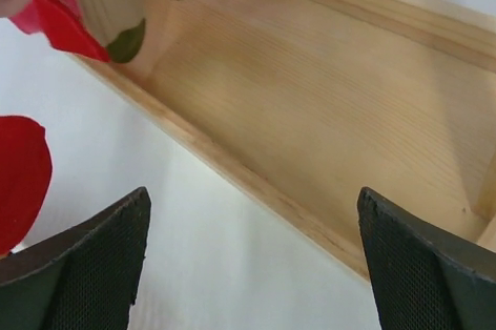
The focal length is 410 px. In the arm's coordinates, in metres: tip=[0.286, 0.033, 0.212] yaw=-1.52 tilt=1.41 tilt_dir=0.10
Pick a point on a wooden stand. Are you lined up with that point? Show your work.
Wooden stand: at (321, 81)
Where the gripper would land if lowered straight down: (330, 297)
Gap right in the picture ≈ 0.011 m (as if seen from straight overhead; perspective puts the point's pixel left of the landing spot)
Gap up in the picture ≈ 0.203 m
Picture right, in the arm's axes = (cos(yaw), sin(yaw)) = (cos(-1.52), sin(-1.52)) = (0.051, -0.999)
Picture up, in the arm's axes = (-sin(yaw), cos(yaw)) = (0.999, 0.051)
Move = gap right · picture right + gap up · picture up = 0.011 · (0.051, -0.999) + 0.203 · (0.999, 0.051) = (0.203, -0.001) m
New position = tip + move = (0.286, 0.033) + (0.203, -0.001) = (0.489, 0.032) m
Distance to move = √(0.203² + (-0.001)²) = 0.203 m
Lined up (within 0.02 m)? 0.203 ≥ 0.02, so no
